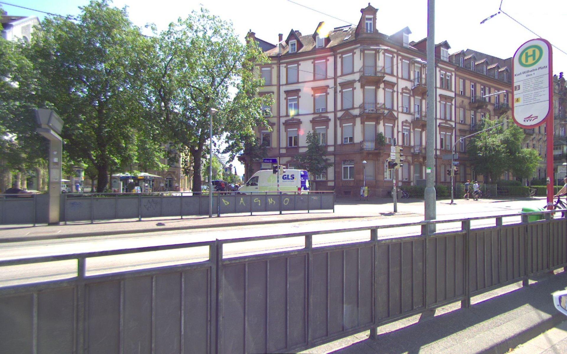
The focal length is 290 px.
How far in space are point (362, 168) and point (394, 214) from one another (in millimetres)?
14005

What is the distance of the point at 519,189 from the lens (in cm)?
3512

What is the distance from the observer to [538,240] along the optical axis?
424 cm

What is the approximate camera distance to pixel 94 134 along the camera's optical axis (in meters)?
20.6

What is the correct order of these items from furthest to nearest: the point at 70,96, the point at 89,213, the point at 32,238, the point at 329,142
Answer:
1. the point at 329,142
2. the point at 70,96
3. the point at 89,213
4. the point at 32,238

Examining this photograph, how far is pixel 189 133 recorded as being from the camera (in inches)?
829

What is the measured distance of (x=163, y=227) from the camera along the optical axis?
29.1 feet

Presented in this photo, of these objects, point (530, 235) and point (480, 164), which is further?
point (480, 164)

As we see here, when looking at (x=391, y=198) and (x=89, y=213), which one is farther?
(x=391, y=198)

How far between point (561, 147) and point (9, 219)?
225 ft

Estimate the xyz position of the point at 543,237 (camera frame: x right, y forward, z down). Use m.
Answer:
(3.85, 4.35, 0.84)

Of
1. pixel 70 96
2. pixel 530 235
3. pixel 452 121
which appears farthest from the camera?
pixel 452 121

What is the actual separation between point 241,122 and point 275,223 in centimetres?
920

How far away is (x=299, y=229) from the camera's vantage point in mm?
9297

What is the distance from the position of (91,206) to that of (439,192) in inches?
1174

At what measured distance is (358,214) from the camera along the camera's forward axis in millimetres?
12904

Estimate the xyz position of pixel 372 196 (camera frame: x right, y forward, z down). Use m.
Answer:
(8.63, 28.77, 1.61)

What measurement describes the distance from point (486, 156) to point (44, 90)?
130 feet

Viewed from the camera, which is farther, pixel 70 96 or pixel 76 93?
pixel 70 96

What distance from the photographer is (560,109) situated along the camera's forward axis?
5402cm

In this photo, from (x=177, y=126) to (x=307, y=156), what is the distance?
13935mm

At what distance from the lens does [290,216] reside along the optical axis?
1127 cm

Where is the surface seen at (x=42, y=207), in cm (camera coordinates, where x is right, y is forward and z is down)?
(-754, 903, 85)
